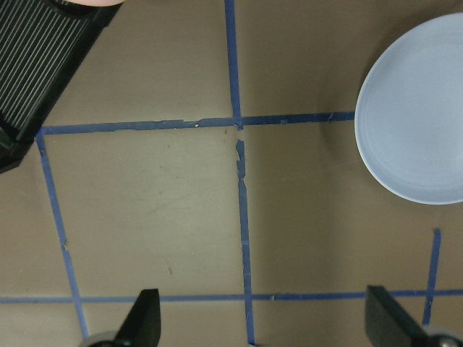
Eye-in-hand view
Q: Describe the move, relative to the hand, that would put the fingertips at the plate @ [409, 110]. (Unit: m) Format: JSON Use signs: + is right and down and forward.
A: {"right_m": 0.180, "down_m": -0.104, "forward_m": 0.226}
